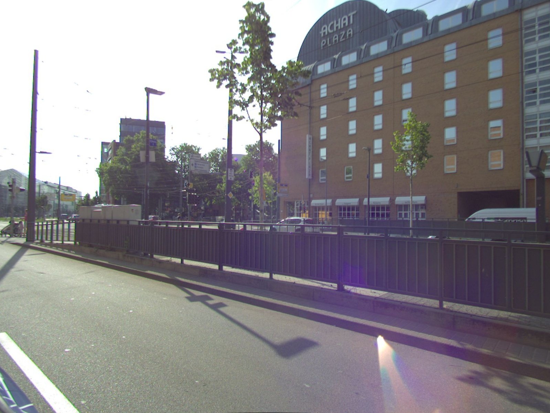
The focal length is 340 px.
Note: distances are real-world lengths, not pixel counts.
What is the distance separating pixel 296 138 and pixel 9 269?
42.0m

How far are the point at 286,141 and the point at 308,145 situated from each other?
5098mm

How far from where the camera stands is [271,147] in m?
79.9

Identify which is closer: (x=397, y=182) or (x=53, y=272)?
(x=53, y=272)

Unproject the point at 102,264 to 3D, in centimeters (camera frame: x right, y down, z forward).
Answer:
(-483, 158, 955)

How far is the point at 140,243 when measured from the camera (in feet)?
30.9

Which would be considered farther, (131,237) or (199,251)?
(131,237)

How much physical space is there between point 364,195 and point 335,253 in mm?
36782

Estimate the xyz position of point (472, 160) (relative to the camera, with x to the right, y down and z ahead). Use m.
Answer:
(18.82, -4.23, 32.91)

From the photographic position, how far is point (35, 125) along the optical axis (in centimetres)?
1776

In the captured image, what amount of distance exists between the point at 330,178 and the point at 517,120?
20.1 metres

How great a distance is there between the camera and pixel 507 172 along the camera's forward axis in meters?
30.9

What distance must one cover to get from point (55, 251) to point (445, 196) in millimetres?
33360

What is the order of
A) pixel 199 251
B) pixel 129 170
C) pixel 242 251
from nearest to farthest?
pixel 242 251
pixel 199 251
pixel 129 170

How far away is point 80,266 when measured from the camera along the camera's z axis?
978 cm

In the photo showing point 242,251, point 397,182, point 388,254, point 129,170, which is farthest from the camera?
point 129,170

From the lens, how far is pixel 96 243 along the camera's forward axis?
11352 mm

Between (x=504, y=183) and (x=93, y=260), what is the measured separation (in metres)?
33.6

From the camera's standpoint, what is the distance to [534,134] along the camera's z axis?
29954mm

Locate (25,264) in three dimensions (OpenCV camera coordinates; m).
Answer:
(-7.45, 1.68, 10.16)

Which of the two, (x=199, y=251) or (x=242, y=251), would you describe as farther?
(x=199, y=251)

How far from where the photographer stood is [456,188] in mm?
33810

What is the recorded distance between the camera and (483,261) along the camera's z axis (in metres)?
3.88
